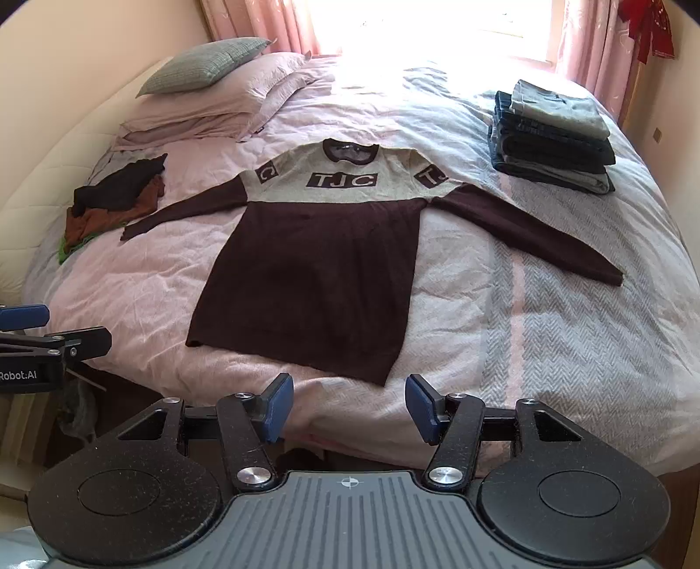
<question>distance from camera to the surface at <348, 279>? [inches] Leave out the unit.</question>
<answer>19.9</answer>
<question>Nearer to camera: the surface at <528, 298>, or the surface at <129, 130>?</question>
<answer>surface at <528, 298></answer>
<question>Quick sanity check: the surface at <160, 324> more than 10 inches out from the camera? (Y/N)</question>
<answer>Y</answer>
